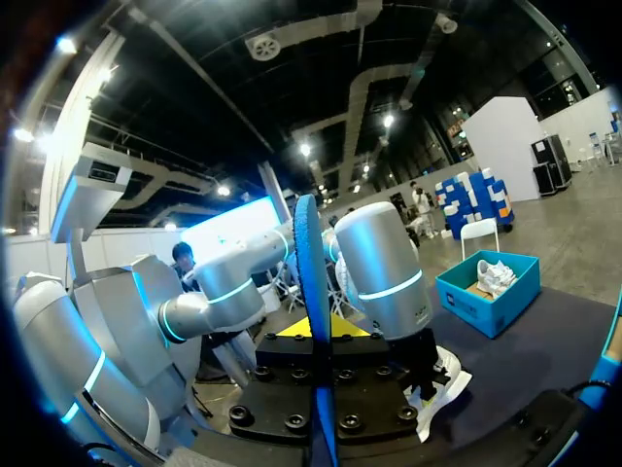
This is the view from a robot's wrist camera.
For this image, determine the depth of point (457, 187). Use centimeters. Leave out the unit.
385.5

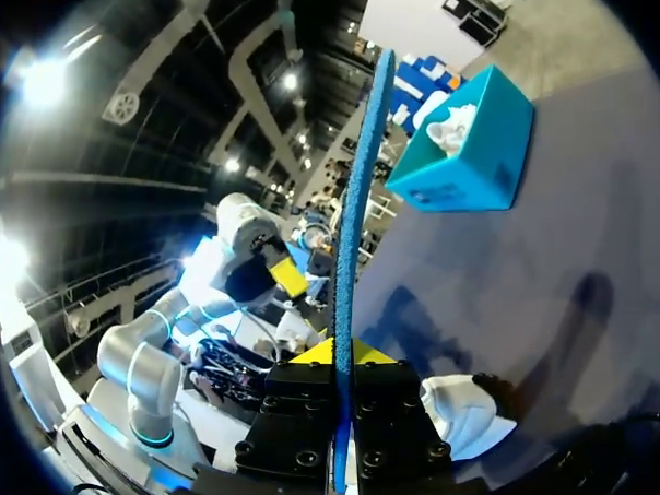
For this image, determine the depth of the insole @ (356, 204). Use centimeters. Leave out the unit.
8.2

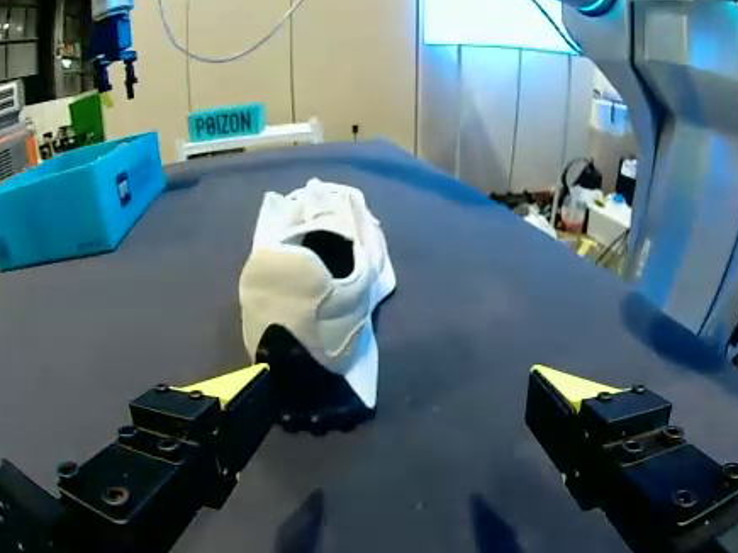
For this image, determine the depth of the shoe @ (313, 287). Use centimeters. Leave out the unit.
18.6

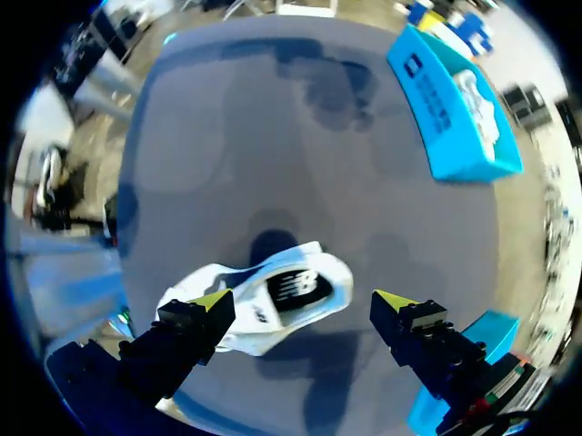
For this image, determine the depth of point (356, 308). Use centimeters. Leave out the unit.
28.9

